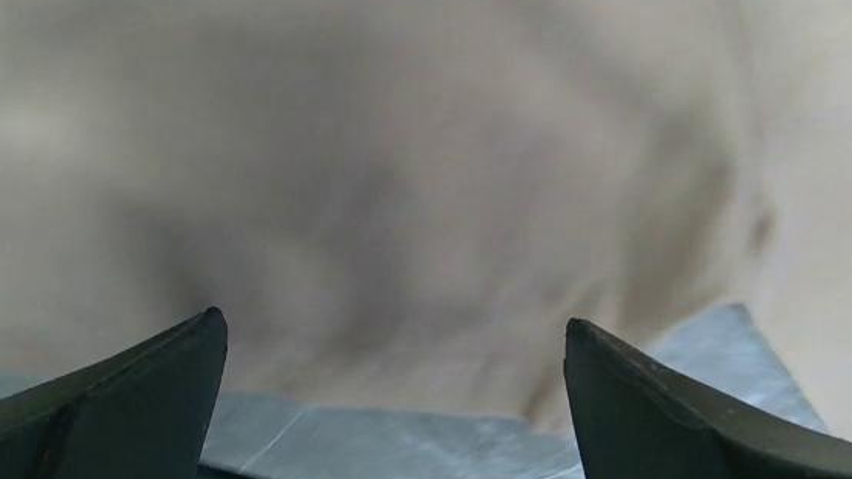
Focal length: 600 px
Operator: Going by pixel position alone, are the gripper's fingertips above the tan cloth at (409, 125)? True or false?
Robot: False.
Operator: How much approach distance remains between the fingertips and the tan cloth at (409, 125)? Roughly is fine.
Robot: 0.03 metres ahead.
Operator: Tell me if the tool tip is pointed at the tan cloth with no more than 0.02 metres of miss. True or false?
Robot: False.
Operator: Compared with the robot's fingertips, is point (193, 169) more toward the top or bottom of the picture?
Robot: Point (193, 169) is closer to the top edge than the robot's fingertips.
